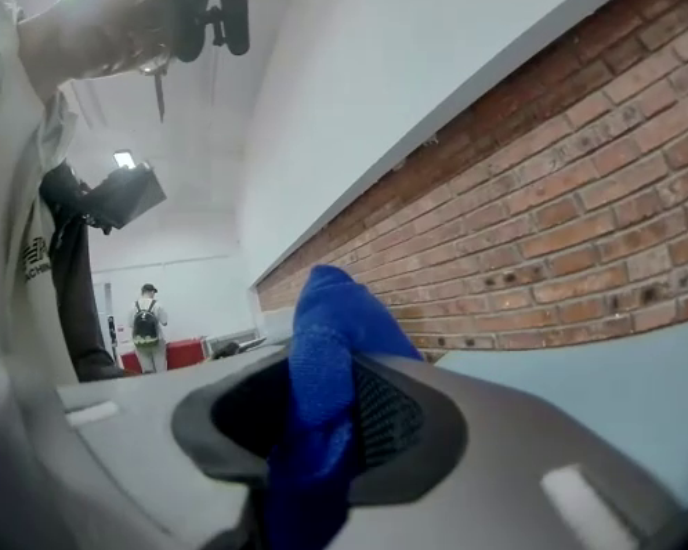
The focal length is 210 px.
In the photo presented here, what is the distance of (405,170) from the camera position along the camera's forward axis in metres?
0.68

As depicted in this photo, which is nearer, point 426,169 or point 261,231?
point 426,169

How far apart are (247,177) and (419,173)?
227.3cm

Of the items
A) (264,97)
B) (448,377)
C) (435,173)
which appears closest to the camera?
(448,377)

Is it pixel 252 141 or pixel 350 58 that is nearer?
pixel 350 58

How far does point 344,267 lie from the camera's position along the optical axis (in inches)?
44.47

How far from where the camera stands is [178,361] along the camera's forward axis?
2262 millimetres

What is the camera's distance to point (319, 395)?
8.8 cm

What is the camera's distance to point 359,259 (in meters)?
1.01

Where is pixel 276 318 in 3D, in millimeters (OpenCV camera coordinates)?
(-511, 345, 1568)

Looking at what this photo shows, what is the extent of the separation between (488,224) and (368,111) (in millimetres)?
519

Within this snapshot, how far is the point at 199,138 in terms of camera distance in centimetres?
177.6

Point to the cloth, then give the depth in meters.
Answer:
(323,362), 0.093 meters

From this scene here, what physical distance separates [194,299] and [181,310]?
0.918ft

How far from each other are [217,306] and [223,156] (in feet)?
7.80

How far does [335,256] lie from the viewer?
1188 millimetres

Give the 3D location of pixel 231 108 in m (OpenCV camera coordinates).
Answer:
(-1.132, -1.678, 1.539)

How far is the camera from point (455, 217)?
0.59m
